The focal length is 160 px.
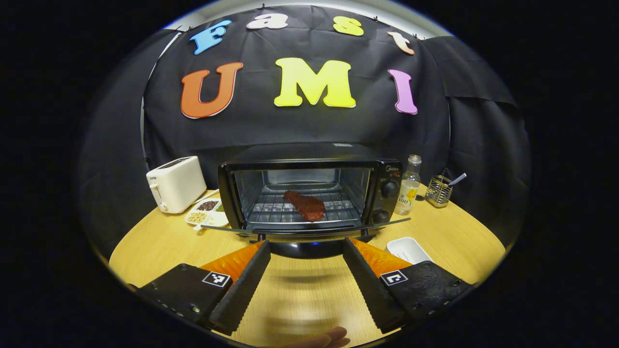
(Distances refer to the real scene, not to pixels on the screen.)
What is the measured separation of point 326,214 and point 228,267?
0.934 ft

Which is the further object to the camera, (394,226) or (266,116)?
(266,116)

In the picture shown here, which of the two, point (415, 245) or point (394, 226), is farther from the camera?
point (394, 226)

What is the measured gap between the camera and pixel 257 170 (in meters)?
0.239

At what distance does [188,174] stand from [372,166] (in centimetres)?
55.0

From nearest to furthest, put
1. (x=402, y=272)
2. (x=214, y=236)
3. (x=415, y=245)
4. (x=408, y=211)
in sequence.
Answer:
1. (x=402, y=272)
2. (x=415, y=245)
3. (x=214, y=236)
4. (x=408, y=211)

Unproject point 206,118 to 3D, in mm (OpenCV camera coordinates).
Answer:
(-430, -286, 513)

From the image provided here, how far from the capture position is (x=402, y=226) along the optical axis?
0.335m

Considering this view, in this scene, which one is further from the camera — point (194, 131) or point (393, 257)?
point (194, 131)

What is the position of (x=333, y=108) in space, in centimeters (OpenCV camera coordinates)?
(10.8, -31.7, 57.3)

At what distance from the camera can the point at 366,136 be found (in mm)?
614

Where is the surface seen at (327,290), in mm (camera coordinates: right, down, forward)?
(33, 214, 190)

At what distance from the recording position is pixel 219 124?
53.3 cm

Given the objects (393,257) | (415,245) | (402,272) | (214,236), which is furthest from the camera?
(214,236)

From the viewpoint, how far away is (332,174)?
0.494 m

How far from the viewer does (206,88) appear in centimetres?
46.9

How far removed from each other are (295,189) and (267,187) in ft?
0.287

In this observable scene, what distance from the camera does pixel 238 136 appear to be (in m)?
0.560

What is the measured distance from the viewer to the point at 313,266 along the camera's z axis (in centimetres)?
24.6

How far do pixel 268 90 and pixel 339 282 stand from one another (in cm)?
71.9

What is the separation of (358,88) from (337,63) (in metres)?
0.173

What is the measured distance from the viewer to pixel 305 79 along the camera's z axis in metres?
0.525

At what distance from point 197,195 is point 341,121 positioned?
2.136 feet
